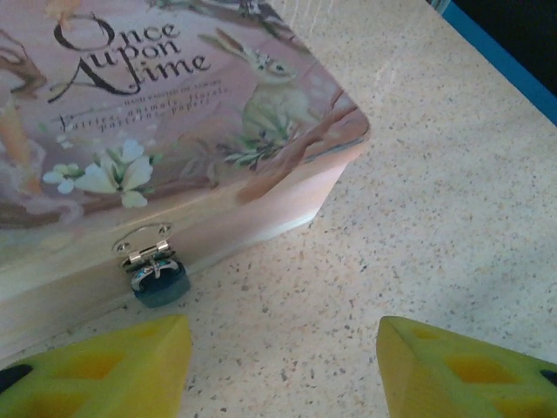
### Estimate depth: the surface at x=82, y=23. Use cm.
16 cm.

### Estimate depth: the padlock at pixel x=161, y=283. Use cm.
15 cm.

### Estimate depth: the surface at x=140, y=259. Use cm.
14 cm.

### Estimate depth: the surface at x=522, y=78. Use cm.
43 cm.

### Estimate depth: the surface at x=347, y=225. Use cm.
24 cm.

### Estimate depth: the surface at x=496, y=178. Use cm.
30 cm.

